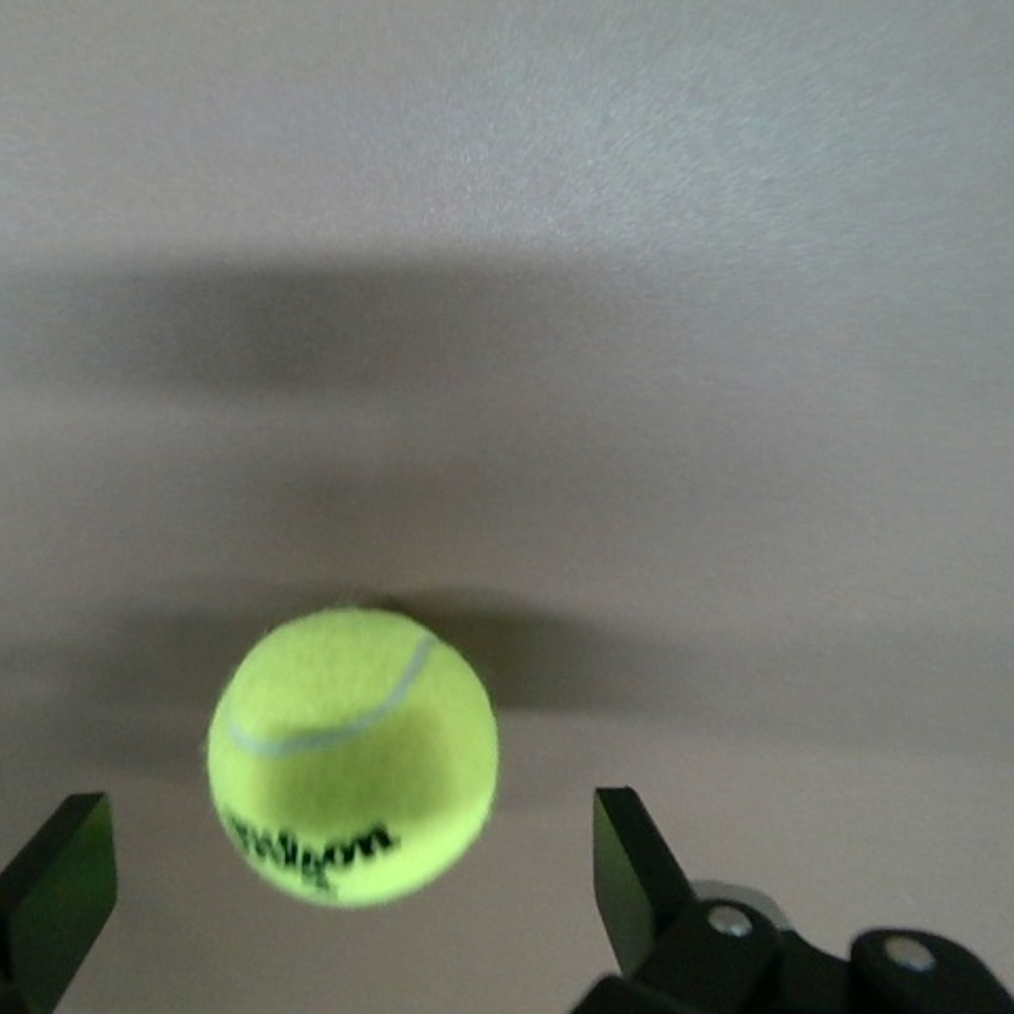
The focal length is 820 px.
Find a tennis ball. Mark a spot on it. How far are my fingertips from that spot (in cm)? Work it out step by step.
Where the fingertips would meet: pixel (354, 808), depth ~ 16.4 cm
Tennis ball: pixel (353, 727), depth ~ 17.1 cm
Forward = object depth - fingertip depth = 17.1 - 16.4 = 0.7 cm
Right of the fingertips ~ -0.1 cm
Down from the fingertips ~ -1.4 cm
Straight-line distance = sqrt(forward**2 + right**2 + down**2) = sqrt(0.7**2 + (-0.1)**2 + (-1.4)**2) = 1.6 cm
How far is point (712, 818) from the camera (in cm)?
22.7
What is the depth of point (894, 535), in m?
0.198
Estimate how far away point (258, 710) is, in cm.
17.5
